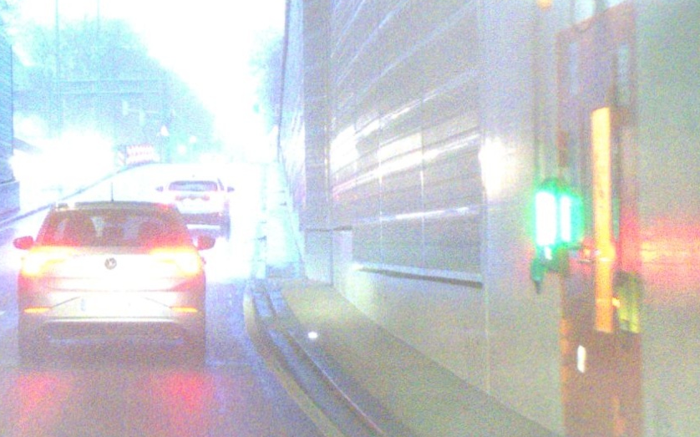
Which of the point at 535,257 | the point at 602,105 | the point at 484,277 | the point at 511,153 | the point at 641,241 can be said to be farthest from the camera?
the point at 484,277

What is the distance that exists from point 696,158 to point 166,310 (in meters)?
11.6

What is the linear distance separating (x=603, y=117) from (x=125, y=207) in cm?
954

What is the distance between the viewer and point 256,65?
24730 mm

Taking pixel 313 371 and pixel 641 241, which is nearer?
pixel 641 241

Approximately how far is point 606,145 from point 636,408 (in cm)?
185

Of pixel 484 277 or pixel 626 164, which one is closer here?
pixel 626 164

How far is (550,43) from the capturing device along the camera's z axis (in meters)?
18.2

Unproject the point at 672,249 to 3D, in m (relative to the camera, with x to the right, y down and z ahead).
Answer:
(1.58, 0.15, 14.14)

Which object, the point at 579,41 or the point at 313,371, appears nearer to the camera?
the point at 579,41

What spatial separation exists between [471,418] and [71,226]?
23.5ft

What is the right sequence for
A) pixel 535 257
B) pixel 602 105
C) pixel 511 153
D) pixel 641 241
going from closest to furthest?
pixel 641 241, pixel 602 105, pixel 535 257, pixel 511 153

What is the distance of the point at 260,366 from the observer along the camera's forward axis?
79.4 ft

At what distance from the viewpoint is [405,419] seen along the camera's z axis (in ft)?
60.4

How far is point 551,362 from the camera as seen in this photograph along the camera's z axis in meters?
18.4

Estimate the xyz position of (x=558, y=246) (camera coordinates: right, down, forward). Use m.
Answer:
(1.31, 0.17, 18.23)

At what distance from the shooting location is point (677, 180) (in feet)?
46.2

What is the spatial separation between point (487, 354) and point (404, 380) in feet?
3.35

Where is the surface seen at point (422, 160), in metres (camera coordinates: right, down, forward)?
(0.71, -0.56, 28.35)

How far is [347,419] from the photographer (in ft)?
61.1

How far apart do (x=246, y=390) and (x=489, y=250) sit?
8.13 ft

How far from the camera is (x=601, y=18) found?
645 inches

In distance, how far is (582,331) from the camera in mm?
17182
